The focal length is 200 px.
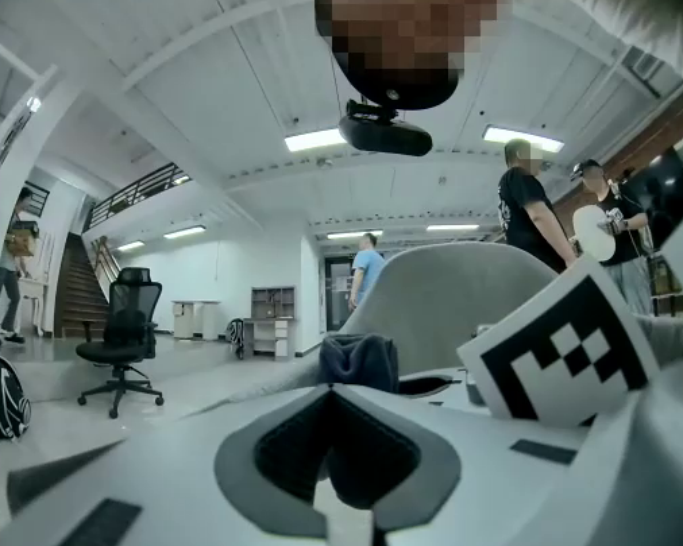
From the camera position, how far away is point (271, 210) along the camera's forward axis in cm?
387.5

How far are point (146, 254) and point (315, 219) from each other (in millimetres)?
4517

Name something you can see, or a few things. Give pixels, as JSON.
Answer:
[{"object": "black office chair", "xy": [124, 335]}, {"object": "cloth", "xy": [359, 359]}]

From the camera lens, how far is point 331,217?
4340 millimetres

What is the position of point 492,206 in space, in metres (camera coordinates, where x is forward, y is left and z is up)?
(3.792, -3.225, 1.438)

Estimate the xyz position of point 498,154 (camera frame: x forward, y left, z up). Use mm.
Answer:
(2386, -2311, 1750)

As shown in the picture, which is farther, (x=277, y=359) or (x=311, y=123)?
(x=277, y=359)

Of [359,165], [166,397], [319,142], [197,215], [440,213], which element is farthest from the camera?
[440,213]

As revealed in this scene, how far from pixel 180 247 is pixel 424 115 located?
5.214 metres

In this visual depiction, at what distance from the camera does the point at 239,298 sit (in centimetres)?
354.6

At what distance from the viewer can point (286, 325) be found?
3.096 metres

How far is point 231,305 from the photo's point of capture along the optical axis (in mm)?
3523

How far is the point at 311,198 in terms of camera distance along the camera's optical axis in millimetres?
3577

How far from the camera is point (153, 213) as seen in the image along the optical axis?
308.8 centimetres

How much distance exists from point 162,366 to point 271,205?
124.81 inches

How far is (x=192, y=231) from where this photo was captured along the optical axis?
138.14 inches

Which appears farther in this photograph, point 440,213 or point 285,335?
point 440,213

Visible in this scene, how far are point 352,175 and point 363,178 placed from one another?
188 mm
